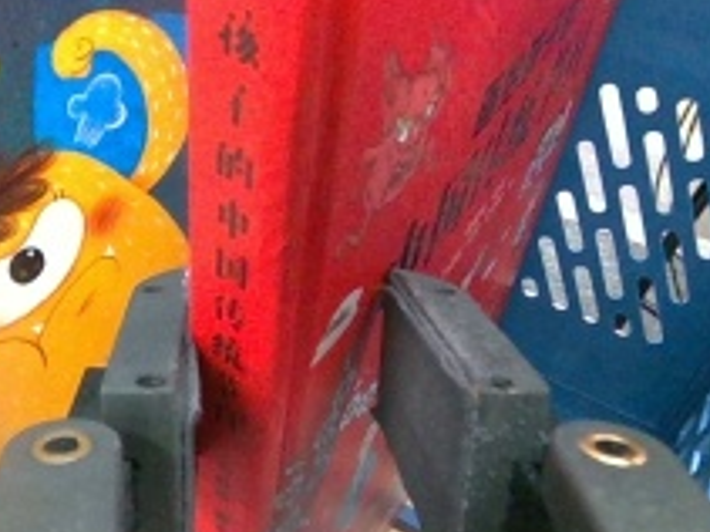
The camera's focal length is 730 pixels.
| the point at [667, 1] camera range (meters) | 0.212 |
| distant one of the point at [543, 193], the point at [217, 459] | point at [543, 193] |
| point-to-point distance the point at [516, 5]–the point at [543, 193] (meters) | 0.145 |
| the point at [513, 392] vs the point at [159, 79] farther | point at [159, 79] |
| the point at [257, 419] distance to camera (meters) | 0.082 |
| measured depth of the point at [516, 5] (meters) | 0.105 |
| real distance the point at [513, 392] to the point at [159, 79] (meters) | 0.115 |
